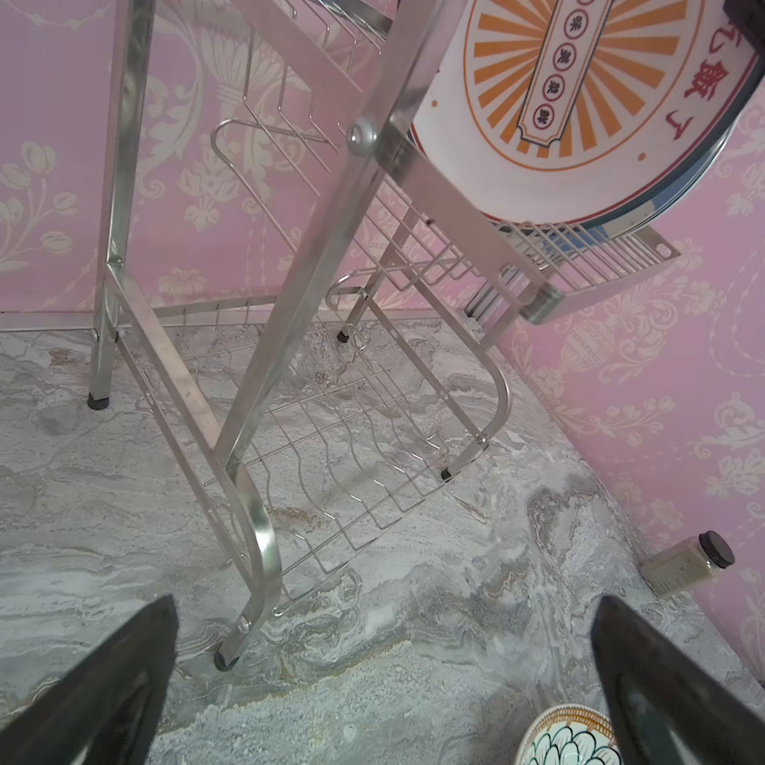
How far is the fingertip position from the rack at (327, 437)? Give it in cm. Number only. 39.6
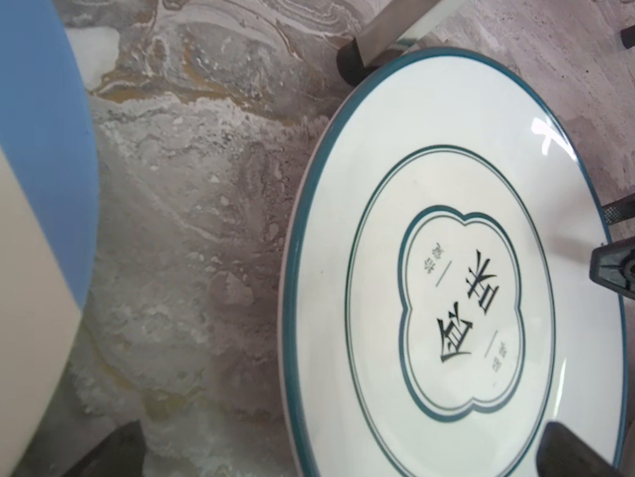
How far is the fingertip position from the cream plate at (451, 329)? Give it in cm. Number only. 8.8
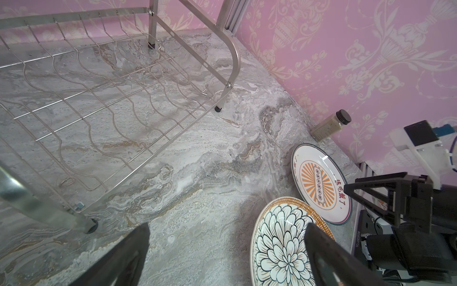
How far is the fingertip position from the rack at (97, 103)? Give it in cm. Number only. 32.4
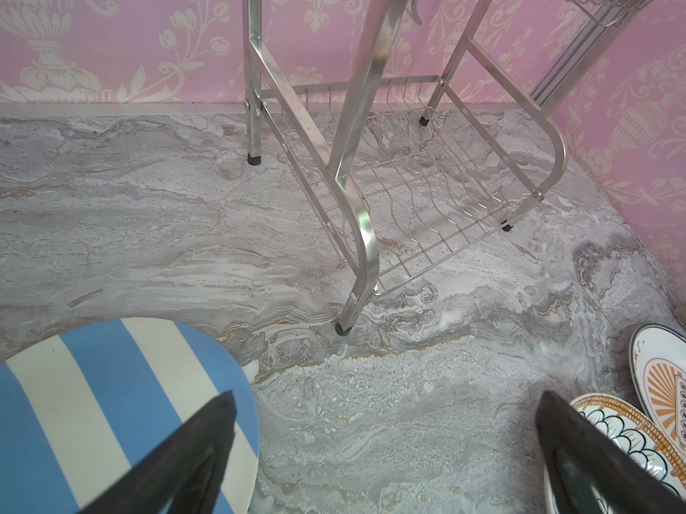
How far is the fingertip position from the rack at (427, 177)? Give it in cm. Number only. 42.8
